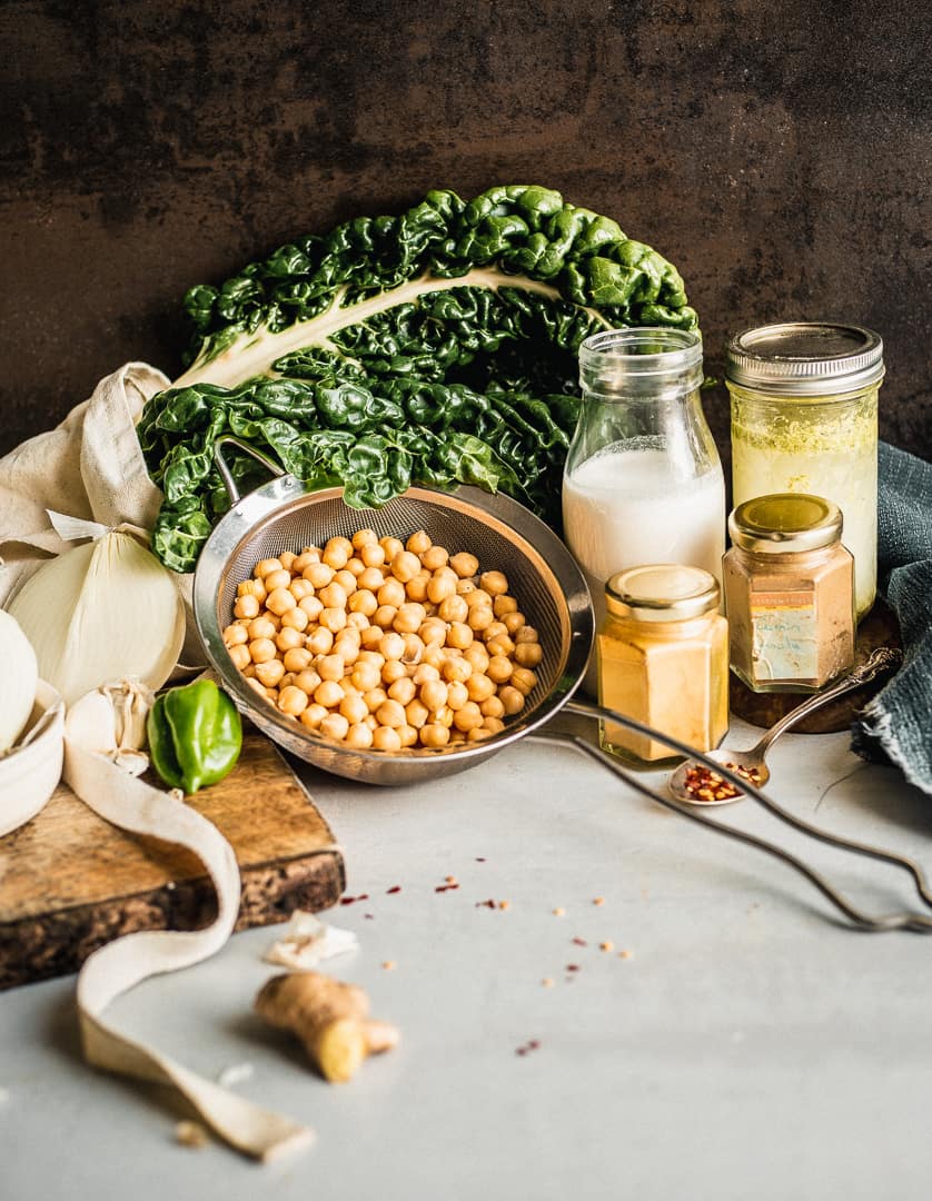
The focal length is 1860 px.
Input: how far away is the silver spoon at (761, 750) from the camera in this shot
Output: 0.830 m
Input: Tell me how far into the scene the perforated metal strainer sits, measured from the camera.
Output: 0.894 m
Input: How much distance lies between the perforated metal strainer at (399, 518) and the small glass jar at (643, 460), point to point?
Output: 0.121 m
